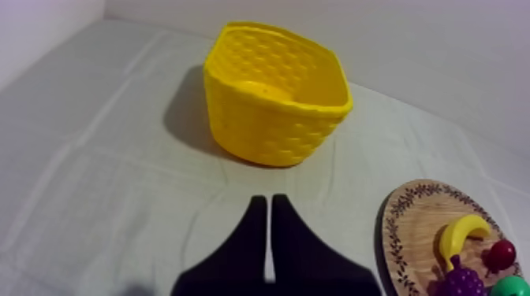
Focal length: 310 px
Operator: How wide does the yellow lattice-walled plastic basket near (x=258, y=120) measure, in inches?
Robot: 6.8
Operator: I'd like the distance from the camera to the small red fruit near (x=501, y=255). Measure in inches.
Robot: 13.9
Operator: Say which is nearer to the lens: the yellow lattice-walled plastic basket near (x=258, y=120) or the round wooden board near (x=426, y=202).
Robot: yellow lattice-walled plastic basket
